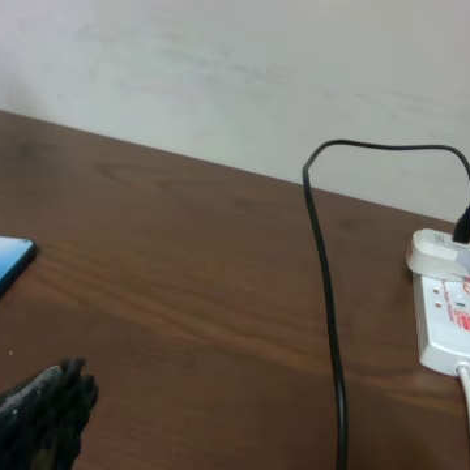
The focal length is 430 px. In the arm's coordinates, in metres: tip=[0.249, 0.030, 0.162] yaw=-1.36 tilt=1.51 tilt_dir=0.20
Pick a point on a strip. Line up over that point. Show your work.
Strip: at (452, 303)
Spot straight below the gripper: below the image
Gap right in the image ~ 0.184 m
Gap up in the image ~ 0.249 m
Image right, in the arm's axes = (cos(yaw), sin(yaw)) = (cos(-1.36), sin(-1.36)) = (0.209, -0.978)
Image up, in the arm's axes = (-sin(yaw), cos(yaw)) = (0.978, 0.209)
Move = gap right * image right + gap up * image up = 0.184 * (0.209, -0.978) + 0.249 * (0.978, 0.209) = (0.282, -0.128) m
Goal = tip + move = (0.249, 0.030) + (0.282, -0.128) = (0.531, -0.098) m
Distance to move = sqrt(0.282**2 + (-0.128)**2) = 0.310 m
Lined up before the move (within 0.02 m)? 0.310 >= 0.02, so no
